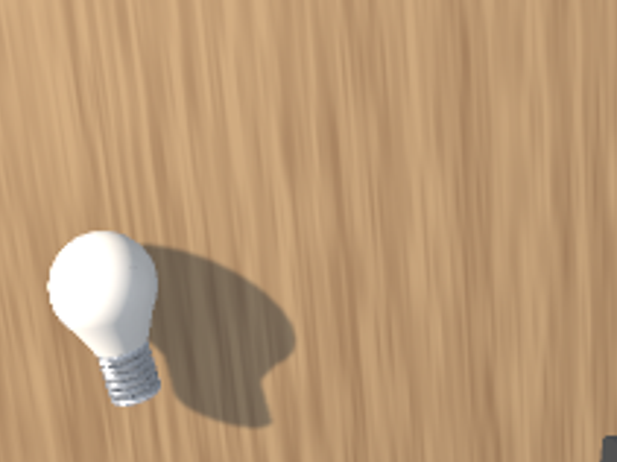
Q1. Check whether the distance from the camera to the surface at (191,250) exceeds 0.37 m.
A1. No

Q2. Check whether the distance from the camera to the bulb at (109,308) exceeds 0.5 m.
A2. No

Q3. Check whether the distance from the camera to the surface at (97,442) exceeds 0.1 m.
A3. Yes

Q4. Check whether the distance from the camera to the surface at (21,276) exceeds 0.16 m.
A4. Yes

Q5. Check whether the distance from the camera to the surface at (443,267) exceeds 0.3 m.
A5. No

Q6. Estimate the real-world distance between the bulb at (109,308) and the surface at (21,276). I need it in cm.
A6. 3.2 cm

